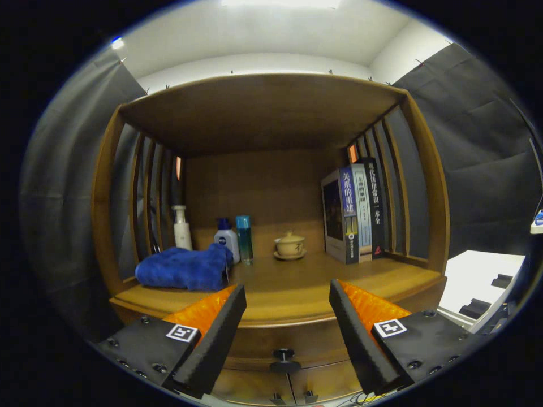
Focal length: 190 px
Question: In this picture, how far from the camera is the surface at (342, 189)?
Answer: 38.1 cm

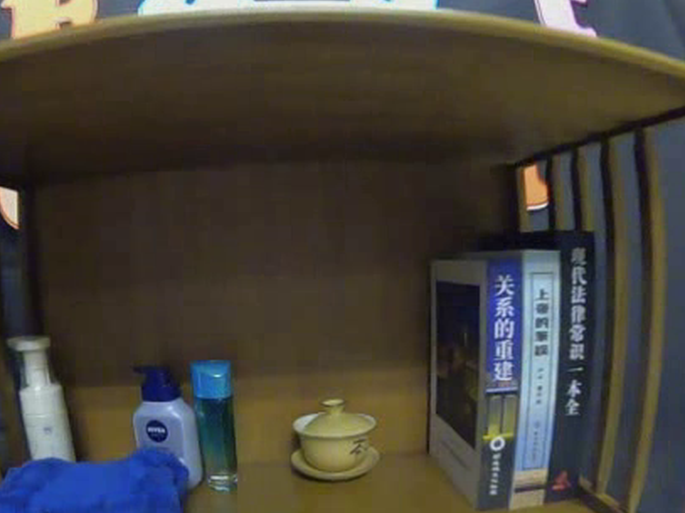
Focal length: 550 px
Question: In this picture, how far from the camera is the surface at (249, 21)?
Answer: 25.1 cm

